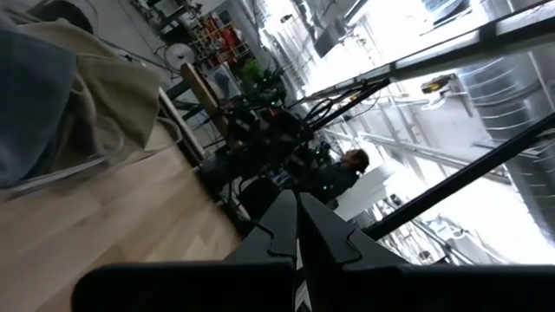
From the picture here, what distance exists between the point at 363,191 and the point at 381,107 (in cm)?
144.9

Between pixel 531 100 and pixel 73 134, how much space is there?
8.640 ft

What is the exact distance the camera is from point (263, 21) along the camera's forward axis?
4.904 m

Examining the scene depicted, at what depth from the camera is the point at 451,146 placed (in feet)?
12.164

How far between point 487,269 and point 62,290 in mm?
306

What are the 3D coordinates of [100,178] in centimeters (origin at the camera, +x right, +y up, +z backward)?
(-22.8, -2.6, -35.4)

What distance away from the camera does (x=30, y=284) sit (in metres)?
0.217

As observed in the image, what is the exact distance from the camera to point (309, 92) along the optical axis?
506.3 cm

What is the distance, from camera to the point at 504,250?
329.4cm

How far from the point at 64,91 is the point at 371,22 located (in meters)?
4.233

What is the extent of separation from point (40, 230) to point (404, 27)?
3.636 metres

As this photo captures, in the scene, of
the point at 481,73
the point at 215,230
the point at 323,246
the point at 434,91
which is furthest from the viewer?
the point at 434,91

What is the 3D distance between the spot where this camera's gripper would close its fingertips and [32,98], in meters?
0.264

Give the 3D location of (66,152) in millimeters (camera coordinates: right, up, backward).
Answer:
(-227, 5, -296)

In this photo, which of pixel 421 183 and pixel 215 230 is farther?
pixel 421 183

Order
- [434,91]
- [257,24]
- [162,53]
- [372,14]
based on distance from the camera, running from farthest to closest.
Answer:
[257,24] → [162,53] → [372,14] → [434,91]

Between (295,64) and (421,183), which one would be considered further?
(295,64)

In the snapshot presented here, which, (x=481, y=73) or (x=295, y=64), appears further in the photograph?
(x=295, y=64)

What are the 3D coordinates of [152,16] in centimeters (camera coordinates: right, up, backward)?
(-199.6, 222.7, -435.6)

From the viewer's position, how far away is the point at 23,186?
0.250m

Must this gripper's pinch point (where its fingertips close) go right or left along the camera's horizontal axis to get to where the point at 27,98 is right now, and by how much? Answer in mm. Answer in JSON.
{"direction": "left", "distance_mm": 224}

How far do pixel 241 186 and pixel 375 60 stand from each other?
382.2 cm

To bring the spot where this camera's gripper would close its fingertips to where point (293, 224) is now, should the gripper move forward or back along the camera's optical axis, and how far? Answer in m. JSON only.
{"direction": "back", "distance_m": 0.033}

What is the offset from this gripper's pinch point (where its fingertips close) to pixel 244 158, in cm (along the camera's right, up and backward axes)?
(-10.3, 1.9, -62.6)

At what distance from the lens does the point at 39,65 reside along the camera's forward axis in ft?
0.773

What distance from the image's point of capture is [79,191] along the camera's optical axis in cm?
31.2

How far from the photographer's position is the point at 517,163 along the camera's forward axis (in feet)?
7.151
